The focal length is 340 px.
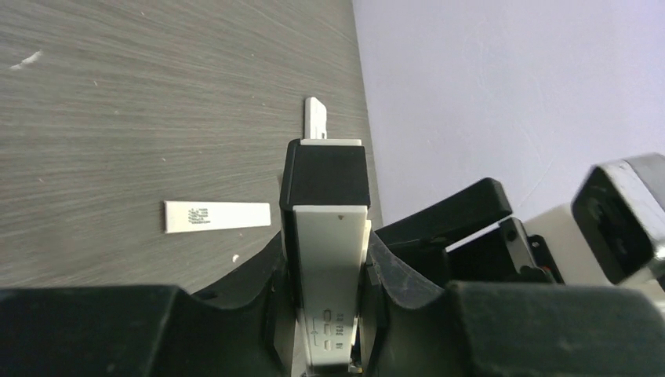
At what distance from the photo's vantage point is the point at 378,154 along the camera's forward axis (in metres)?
0.846

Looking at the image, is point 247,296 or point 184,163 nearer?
point 247,296

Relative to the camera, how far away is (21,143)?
0.216 metres

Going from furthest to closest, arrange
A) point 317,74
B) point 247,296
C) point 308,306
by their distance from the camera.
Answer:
point 317,74, point 308,306, point 247,296

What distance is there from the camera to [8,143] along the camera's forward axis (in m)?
0.211

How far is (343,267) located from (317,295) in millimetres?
17

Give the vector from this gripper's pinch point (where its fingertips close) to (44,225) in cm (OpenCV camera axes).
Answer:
(-18.8, 0.5, 7.3)

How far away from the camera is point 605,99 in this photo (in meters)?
0.649

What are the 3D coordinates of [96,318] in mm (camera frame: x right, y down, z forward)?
(-23, 12, 32)

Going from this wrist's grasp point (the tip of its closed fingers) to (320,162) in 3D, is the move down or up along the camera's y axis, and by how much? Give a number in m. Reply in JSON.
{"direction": "up", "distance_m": 0.026}

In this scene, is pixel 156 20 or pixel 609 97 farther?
pixel 609 97

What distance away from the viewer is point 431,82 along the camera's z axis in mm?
777

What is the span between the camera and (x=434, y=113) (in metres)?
0.784

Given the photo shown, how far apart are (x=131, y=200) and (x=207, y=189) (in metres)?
0.083

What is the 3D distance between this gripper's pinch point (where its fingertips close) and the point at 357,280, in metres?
0.046

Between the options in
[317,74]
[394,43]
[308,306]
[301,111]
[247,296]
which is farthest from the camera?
[394,43]

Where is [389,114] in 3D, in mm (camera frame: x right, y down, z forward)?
(138, -182, 824)

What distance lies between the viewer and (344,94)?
2.329ft

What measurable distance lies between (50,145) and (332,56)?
53.5 centimetres

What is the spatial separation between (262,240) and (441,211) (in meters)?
0.281

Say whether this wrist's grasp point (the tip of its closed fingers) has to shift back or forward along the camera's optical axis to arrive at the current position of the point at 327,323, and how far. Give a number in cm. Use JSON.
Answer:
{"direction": "back", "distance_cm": 2.5}

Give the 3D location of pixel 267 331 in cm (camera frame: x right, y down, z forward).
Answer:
(-1.3, 2.9, 7.0)

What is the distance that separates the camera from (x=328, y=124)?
0.622 meters

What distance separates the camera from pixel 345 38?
2.444 feet

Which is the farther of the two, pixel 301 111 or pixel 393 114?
pixel 393 114

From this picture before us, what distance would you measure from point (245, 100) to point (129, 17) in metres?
0.149

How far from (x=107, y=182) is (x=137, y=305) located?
277 millimetres
